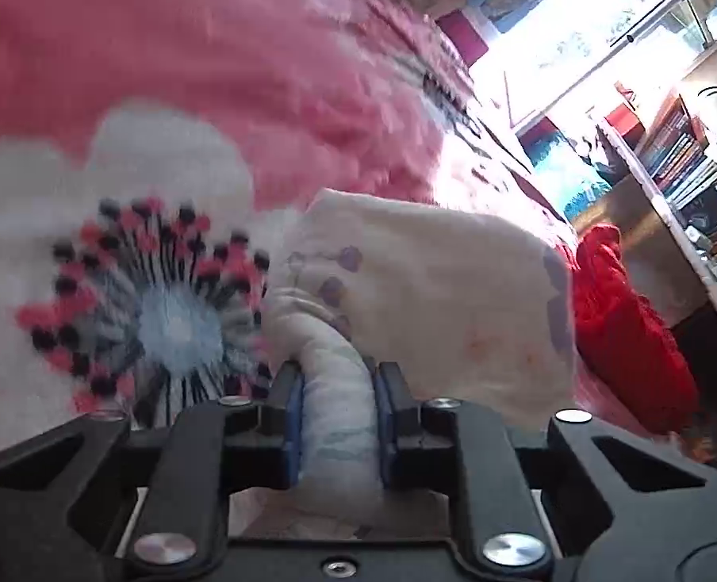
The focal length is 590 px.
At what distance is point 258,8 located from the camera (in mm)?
449

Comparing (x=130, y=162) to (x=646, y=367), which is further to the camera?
(x=646, y=367)

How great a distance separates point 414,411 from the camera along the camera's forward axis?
10.8 cm

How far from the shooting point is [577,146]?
5.618 ft

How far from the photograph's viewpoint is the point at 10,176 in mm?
189

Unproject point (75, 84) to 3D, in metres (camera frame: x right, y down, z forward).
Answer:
(-0.130, -0.093, 0.236)

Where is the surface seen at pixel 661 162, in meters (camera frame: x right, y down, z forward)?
(0.945, -0.381, 1.630)

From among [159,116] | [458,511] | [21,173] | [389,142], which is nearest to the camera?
[458,511]

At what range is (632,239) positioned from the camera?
4.227 feet

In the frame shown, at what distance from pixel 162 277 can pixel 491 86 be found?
1.968 meters

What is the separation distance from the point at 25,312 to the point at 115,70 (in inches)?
5.87

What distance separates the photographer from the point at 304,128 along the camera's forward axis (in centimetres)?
37.3

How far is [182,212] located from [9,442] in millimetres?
135

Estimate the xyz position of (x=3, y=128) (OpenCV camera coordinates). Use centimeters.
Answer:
(-13.9, -6.1, 19.4)

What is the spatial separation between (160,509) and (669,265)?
1.359m

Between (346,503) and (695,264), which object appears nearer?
(346,503)

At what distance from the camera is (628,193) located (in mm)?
1357

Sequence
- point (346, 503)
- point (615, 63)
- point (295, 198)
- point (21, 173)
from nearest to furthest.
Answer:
point (346, 503) < point (21, 173) < point (295, 198) < point (615, 63)

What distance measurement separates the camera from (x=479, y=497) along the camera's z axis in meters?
0.073

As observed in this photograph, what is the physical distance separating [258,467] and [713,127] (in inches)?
79.10

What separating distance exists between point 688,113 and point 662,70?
21.5 cm

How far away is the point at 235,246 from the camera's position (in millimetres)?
267

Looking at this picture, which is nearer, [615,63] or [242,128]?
[242,128]
